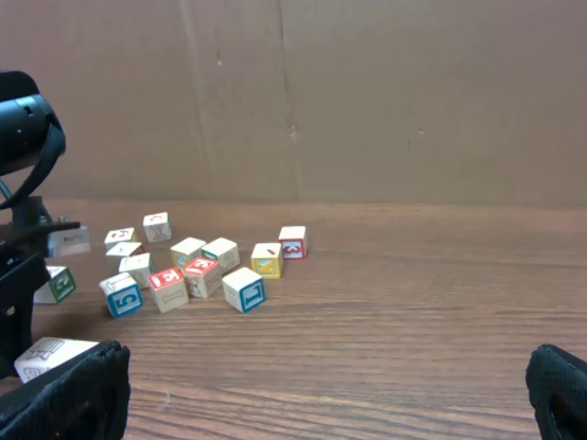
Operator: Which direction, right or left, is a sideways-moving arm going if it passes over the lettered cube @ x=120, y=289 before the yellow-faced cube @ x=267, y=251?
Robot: Right
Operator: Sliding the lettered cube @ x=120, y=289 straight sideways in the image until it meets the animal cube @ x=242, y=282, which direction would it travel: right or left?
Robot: Right
